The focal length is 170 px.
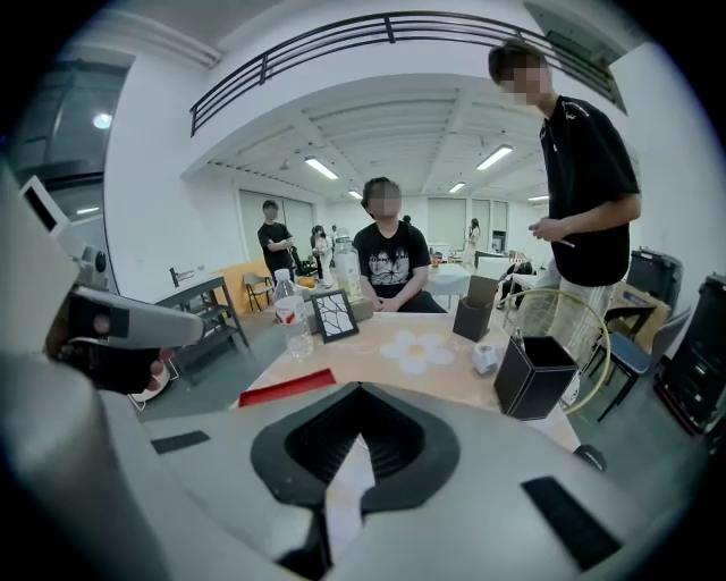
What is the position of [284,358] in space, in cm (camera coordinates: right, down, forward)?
(-20.7, 16.4, 40.4)

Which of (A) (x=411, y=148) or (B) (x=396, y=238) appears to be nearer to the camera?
(B) (x=396, y=238)

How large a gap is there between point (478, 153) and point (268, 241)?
4073mm

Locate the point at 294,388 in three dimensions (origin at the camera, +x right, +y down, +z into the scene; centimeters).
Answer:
(-14.1, 19.0, 30.6)

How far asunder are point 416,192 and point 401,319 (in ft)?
18.50

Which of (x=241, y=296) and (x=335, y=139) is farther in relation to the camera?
(x=241, y=296)

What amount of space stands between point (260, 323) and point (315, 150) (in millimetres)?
2955

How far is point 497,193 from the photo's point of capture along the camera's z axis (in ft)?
14.26

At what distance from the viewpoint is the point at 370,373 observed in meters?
0.34

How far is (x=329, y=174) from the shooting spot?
2.87 m

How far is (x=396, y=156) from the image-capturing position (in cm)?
287.4

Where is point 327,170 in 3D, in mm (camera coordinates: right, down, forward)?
(-674, -2258, 2696)

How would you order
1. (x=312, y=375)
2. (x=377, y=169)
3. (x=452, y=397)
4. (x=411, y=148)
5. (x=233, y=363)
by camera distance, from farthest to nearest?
(x=377, y=169)
(x=411, y=148)
(x=233, y=363)
(x=312, y=375)
(x=452, y=397)

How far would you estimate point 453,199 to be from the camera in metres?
4.72

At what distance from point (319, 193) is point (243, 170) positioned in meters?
2.68

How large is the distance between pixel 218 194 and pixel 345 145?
2.33 m

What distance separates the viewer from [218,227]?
2.26 meters

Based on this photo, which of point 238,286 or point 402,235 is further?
point 238,286

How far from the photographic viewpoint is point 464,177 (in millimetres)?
3793

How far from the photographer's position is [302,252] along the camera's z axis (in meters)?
4.72

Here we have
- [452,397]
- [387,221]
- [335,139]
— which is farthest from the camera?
[335,139]

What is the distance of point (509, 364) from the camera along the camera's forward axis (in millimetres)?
218

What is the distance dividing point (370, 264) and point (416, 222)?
4.90 metres
